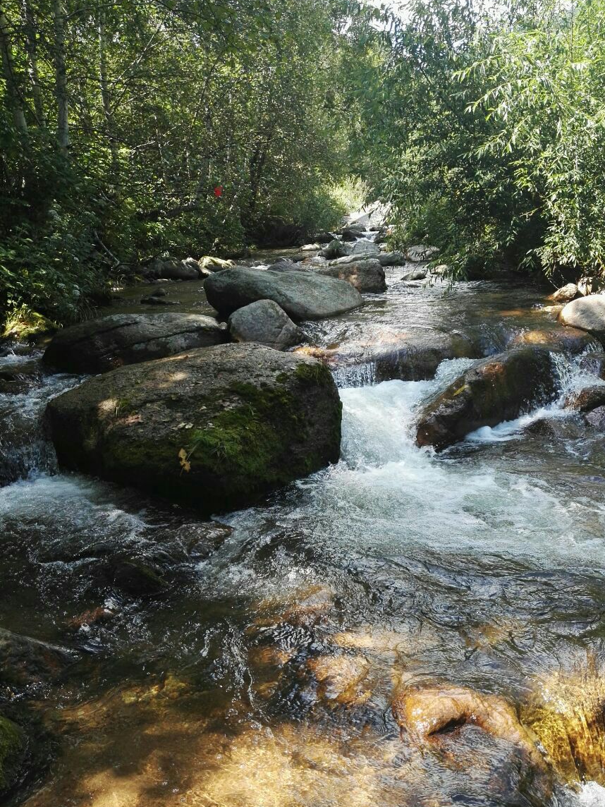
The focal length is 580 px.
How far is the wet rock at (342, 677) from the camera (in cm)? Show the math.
Edge pixels: (308, 667), (370, 667)
Actual size ≈ 34.2 cm
Size in pixels = 370 - 308 = 62 px
Depth = focal length × actual size / size in pixels = 580 × 34.2 / 62 = 319.9 cm
